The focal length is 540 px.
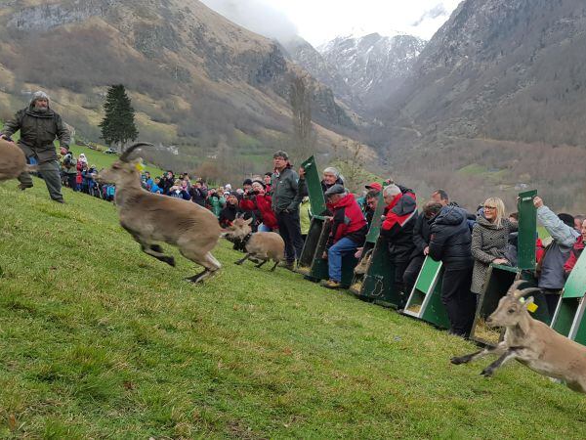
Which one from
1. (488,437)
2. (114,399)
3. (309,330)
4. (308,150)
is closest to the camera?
(114,399)

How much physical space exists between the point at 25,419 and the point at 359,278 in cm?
1167

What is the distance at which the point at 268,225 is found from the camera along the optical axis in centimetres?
1846

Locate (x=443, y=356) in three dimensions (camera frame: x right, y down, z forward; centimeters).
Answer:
(254, 229, 907)

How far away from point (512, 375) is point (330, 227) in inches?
298

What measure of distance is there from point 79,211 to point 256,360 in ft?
33.5

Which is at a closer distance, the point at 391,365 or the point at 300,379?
the point at 300,379

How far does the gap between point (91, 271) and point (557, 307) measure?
28.0ft

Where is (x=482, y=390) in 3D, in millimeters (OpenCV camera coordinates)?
(2711, 2432, 7680)

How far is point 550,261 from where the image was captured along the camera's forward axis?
1082 cm

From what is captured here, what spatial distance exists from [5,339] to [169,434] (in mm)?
1914

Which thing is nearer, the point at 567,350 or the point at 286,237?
the point at 567,350

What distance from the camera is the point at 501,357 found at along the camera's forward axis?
7.74 metres

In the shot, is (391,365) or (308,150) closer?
(391,365)

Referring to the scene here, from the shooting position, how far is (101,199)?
93.0ft

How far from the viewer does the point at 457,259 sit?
1152cm

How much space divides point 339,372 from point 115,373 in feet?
9.10

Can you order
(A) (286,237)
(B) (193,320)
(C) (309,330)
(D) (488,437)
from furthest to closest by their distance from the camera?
(A) (286,237) → (C) (309,330) → (B) (193,320) → (D) (488,437)

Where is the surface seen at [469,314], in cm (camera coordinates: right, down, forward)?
(384, 205, 1174)

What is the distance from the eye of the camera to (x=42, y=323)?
570cm

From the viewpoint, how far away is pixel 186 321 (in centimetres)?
696

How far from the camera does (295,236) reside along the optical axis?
16.6m

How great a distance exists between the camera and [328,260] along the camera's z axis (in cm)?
1541
